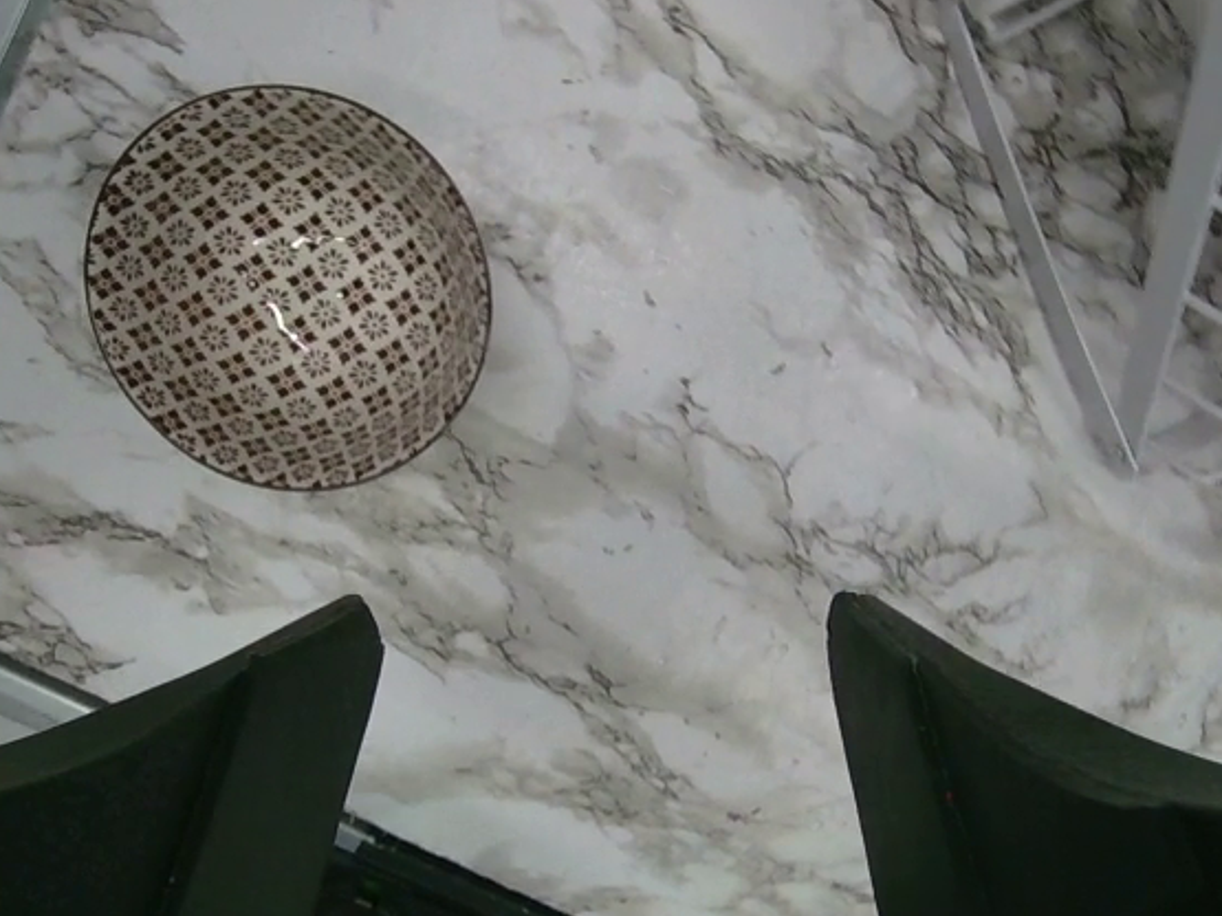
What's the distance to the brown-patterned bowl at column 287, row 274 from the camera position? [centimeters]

The distance between the lens and the brown-patterned bowl at column 287, row 274 is 29.4 cm.

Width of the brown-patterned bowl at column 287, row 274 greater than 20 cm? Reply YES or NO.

NO

